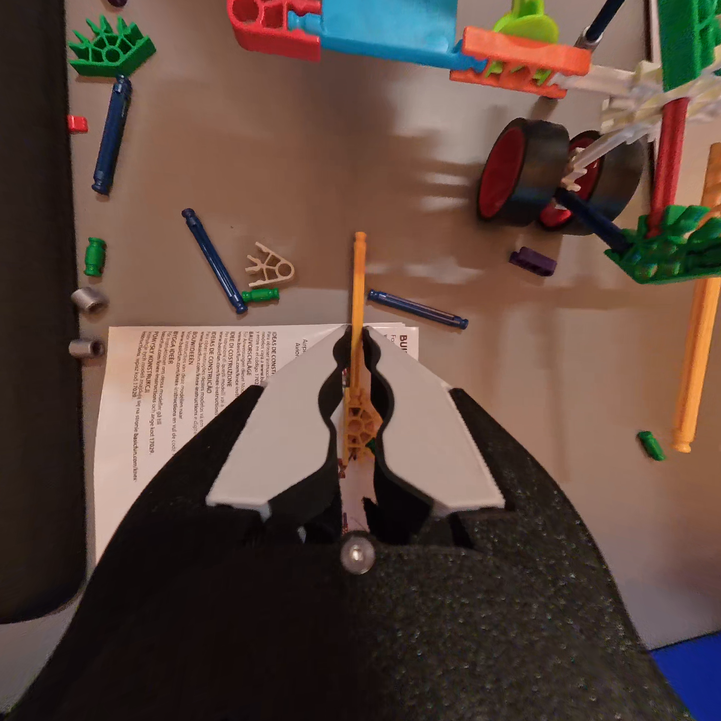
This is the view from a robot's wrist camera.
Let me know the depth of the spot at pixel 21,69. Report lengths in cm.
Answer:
12.9cm
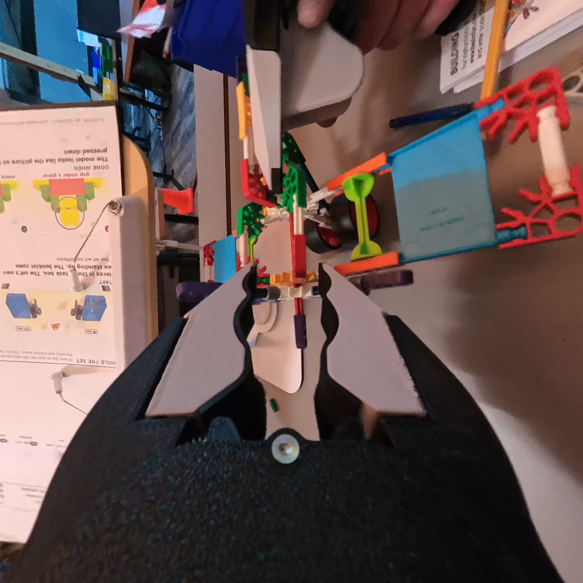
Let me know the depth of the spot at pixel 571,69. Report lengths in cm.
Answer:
12.2cm
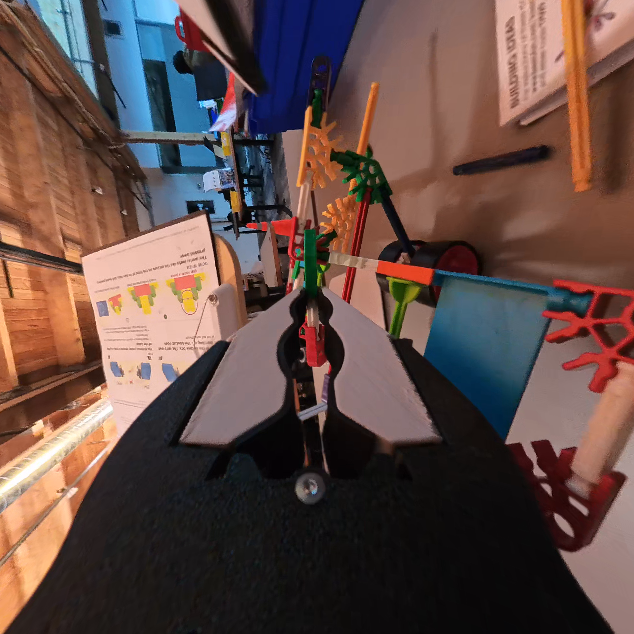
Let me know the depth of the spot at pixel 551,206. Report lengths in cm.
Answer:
13.3cm
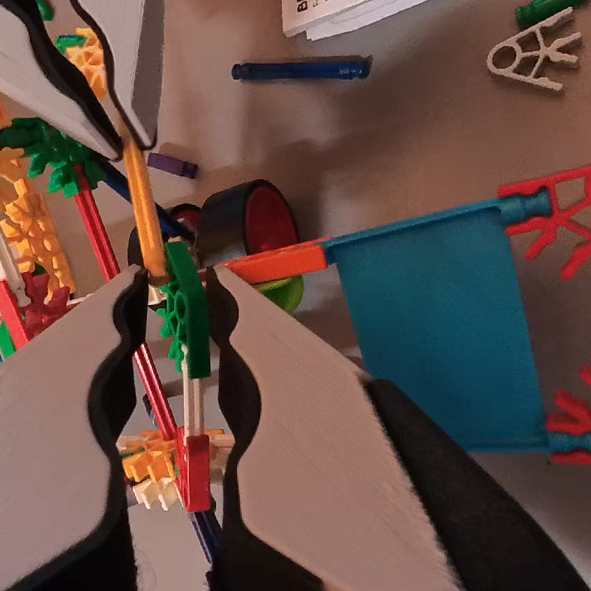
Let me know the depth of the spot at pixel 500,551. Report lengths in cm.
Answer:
7.2cm
